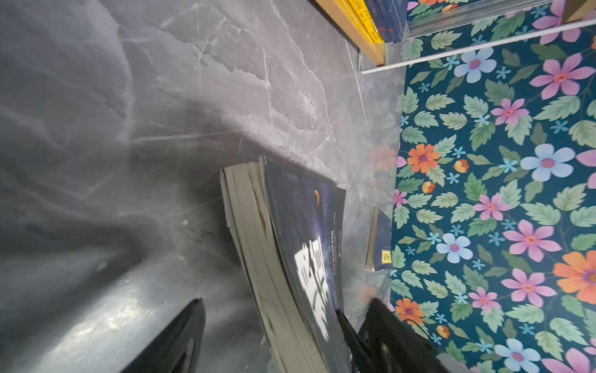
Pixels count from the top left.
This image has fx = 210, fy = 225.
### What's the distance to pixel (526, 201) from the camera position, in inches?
Approximately 23.4 inches.

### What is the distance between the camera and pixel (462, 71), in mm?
Approximately 646 millimeters.

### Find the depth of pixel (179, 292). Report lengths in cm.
The depth is 12.0 centimeters.

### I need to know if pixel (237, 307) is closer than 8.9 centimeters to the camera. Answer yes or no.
no

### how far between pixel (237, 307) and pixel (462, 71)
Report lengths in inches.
Estimated: 32.2 inches.

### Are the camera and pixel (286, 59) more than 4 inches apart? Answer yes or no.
yes

